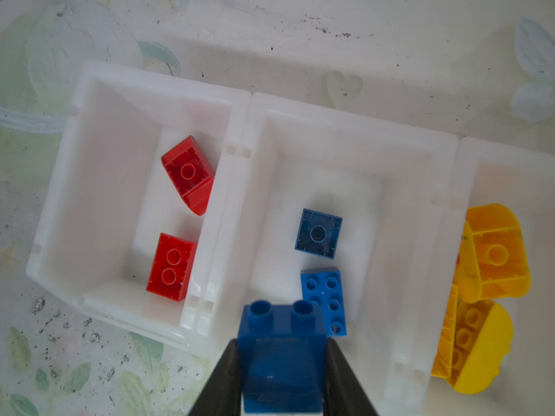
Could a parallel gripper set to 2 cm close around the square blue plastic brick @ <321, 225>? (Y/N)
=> N
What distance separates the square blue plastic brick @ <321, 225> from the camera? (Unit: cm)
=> 19.0 cm
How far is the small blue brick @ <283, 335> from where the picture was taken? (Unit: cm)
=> 8.3 cm
